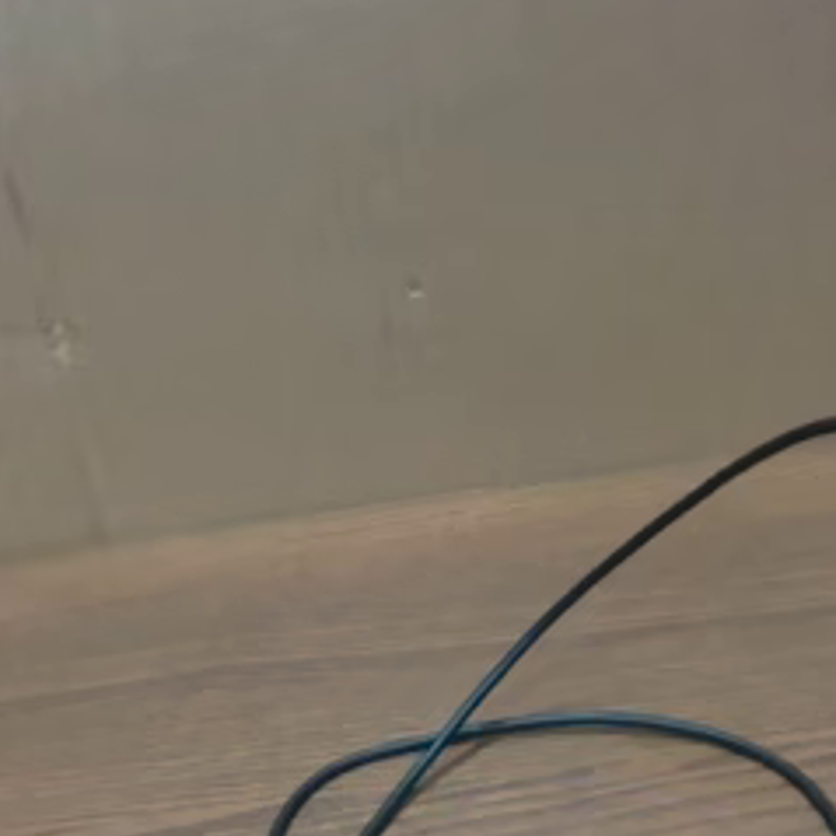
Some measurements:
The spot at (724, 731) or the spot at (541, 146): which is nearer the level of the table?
It's the spot at (724, 731).
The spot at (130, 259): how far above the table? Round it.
Its height is 6 inches.
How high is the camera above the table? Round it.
It's 10 inches up.
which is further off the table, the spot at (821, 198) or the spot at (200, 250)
The spot at (200, 250) is higher.
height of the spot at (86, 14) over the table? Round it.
It's 11 inches up.
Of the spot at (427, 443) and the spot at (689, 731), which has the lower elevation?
It's the spot at (689, 731).
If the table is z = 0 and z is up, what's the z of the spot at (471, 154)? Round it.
Its height is 7 inches.
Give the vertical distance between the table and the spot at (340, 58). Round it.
It's 9 inches up.
